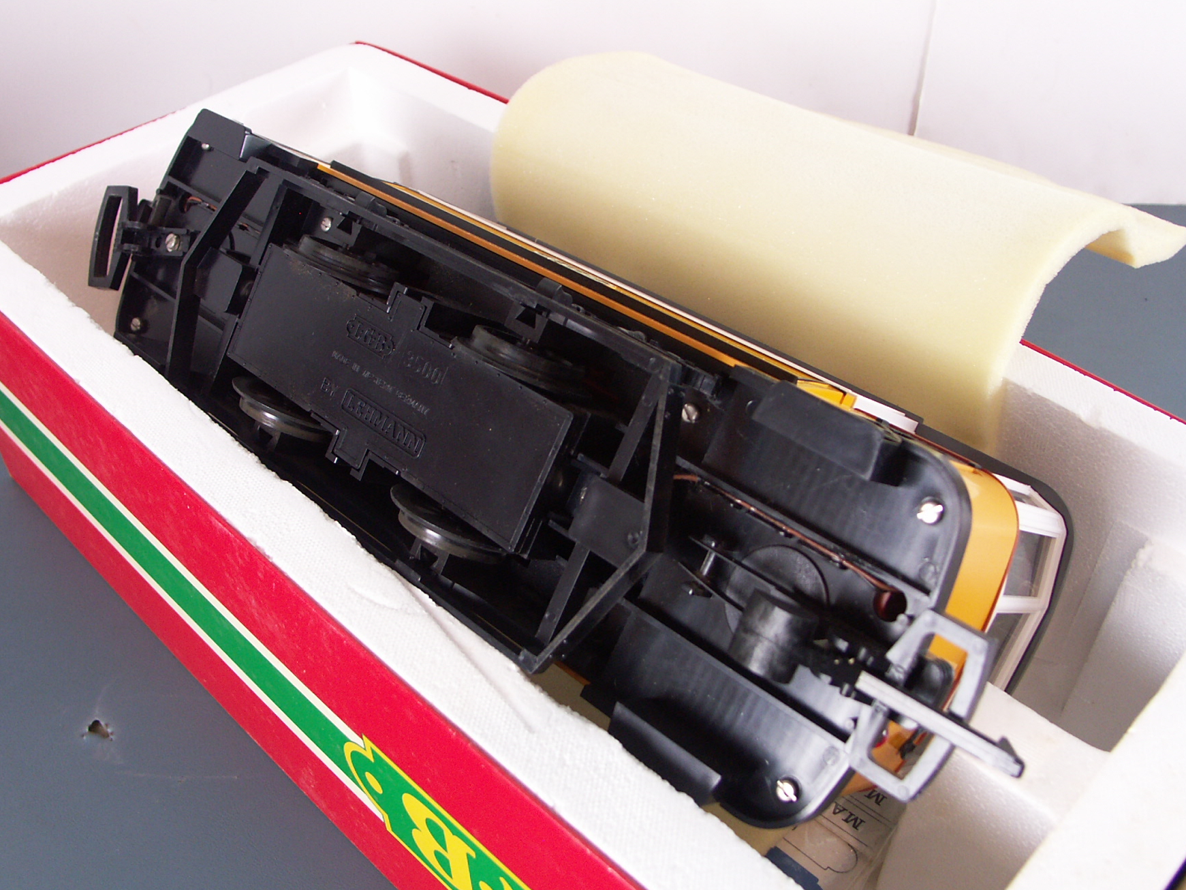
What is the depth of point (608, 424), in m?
0.29
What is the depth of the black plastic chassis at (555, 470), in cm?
31.6
